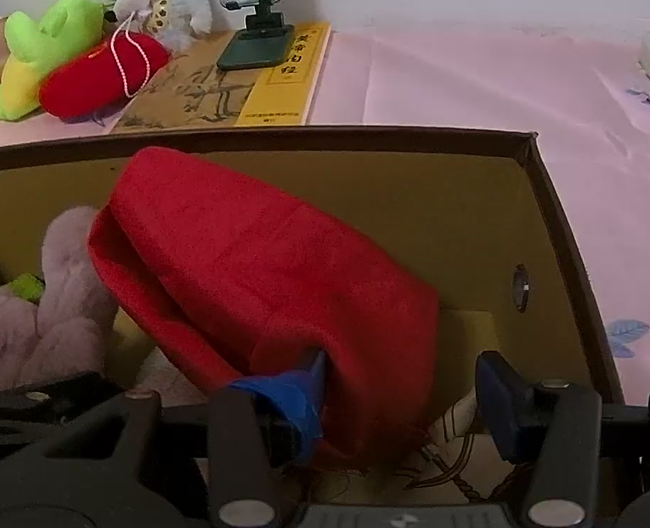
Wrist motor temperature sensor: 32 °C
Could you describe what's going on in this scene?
A dark gripper is reaching into an open cardboard box that holds a red cloth item and a fuzzy pinkish toy. Behind the box, plush toys, a yellow book and a dark green stand sit on a pink sheet with a blue leaf pattern.
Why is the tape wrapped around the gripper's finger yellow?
The wrapping on the gripper's finger is actually blue, not yellow.
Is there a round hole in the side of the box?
Yes, there is.
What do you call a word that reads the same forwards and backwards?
A word that reads the same in both directions is called a palindrome.
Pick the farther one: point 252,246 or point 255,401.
Point 252,246
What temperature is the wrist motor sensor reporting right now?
The wrist motor sensor is reporting 32 °C.
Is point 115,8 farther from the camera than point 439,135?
Yes
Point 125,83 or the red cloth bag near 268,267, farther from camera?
Point 125,83
